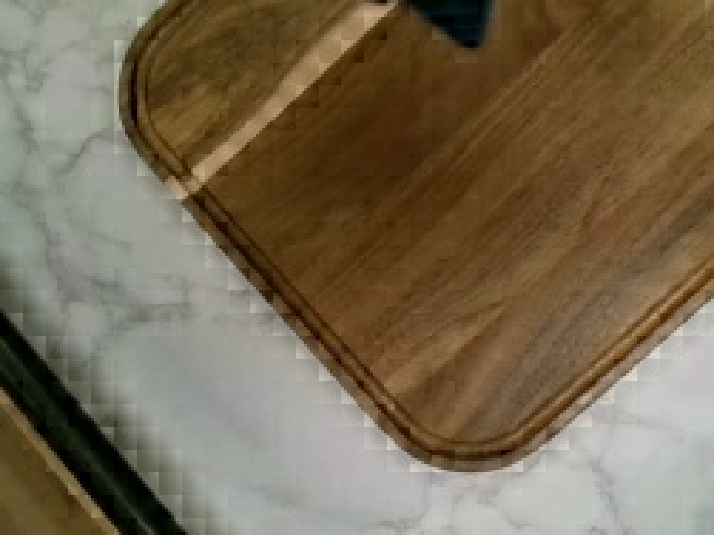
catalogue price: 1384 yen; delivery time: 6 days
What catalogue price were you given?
1384 yen

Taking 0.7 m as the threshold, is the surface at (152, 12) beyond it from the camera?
no

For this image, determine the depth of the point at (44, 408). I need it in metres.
0.408 m

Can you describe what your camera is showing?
A brown wooden board with a lighter stripe and a grooved border rests on a white marble-patterned surface, with a dark blue object partly visible at the top and a dark edge at the lower left.

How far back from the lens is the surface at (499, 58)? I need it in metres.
0.455 m

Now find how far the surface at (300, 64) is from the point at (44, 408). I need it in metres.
0.214 m

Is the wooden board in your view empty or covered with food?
The part of the board I can see is clear of food.

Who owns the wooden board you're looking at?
I can't tell from the photo.

